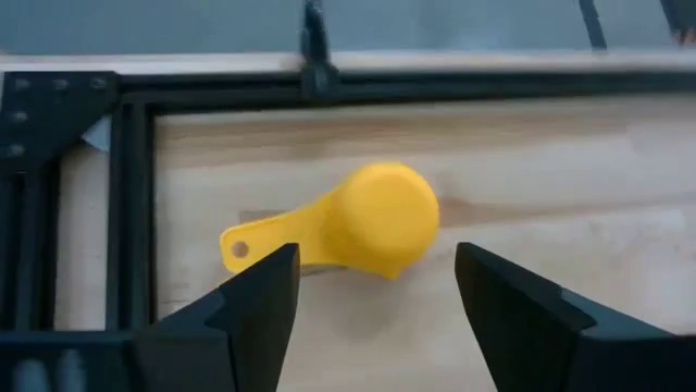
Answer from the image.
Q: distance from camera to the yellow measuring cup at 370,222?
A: 0.201 m
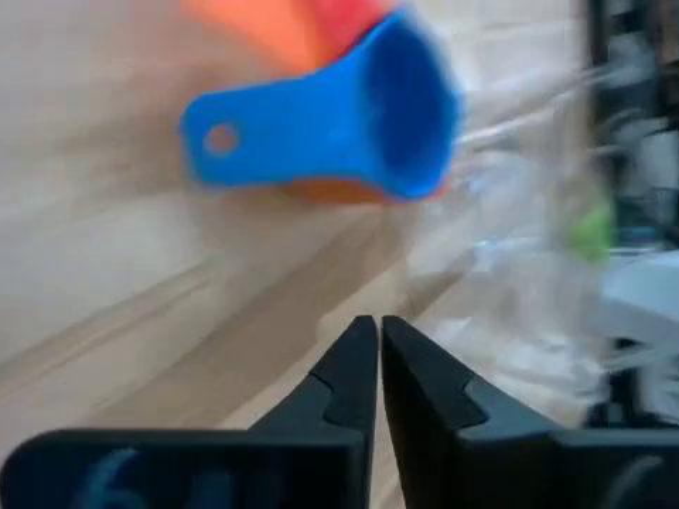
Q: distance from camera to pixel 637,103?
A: 0.656 m
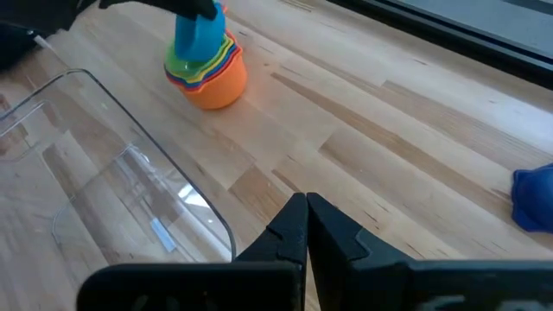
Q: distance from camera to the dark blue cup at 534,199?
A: 0.219 m
